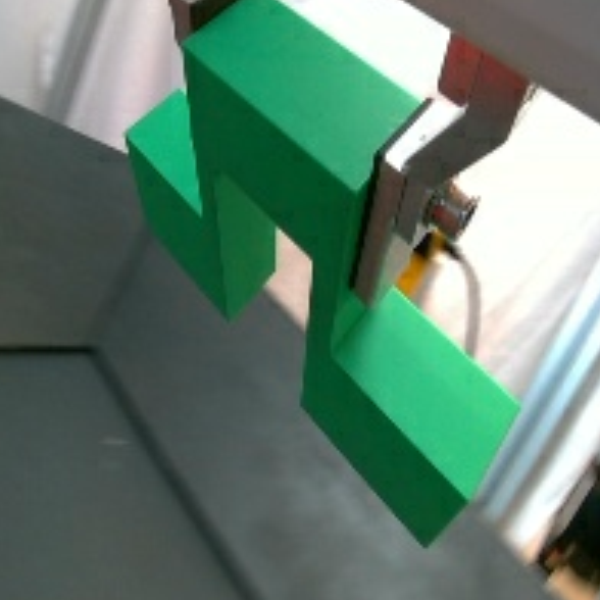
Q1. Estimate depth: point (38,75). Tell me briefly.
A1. Point (38,75) is at a depth of 96.2 centimetres.

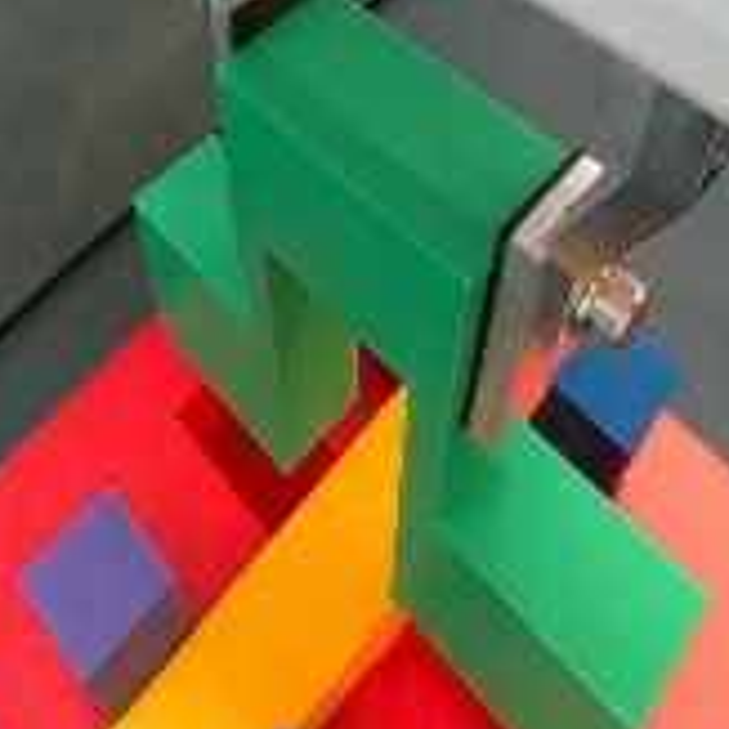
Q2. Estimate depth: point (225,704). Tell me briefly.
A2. Point (225,704) is at a depth of 18.8 centimetres.

